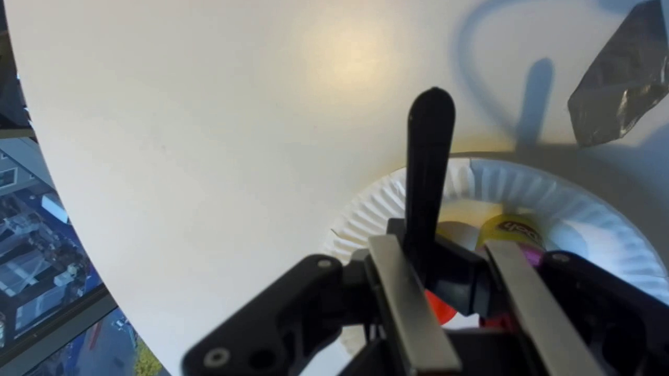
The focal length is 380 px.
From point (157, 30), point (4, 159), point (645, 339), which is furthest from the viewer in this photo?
point (4, 159)

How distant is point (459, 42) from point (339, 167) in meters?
0.111

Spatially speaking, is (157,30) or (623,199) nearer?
(623,199)

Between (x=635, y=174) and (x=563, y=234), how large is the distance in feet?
0.165

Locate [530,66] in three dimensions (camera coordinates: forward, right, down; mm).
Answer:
(212, 107, -69)

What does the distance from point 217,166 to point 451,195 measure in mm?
183

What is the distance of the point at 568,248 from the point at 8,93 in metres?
1.886

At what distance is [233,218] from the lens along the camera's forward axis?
32.4 cm

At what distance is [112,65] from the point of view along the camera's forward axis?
1.012 feet

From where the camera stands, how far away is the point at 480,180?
9.25 inches

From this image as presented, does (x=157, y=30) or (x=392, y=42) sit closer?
(x=392, y=42)

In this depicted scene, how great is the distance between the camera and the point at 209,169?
313 millimetres

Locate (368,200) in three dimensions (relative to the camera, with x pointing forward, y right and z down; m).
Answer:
(0.266, 0.022, 0.007)

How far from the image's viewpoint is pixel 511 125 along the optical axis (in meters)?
0.227

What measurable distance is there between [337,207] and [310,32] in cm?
12.3

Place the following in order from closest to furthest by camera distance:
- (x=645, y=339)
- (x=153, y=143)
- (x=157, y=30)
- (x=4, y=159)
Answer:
1. (x=645, y=339)
2. (x=157, y=30)
3. (x=153, y=143)
4. (x=4, y=159)

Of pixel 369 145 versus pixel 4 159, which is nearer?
pixel 369 145

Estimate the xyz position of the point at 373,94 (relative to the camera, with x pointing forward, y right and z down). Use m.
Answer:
(0.247, 0.024, -0.062)

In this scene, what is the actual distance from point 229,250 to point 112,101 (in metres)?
0.160

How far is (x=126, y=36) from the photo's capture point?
294 mm

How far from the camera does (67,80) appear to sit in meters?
0.332

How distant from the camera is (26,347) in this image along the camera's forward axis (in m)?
1.384

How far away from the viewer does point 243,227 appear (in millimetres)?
324
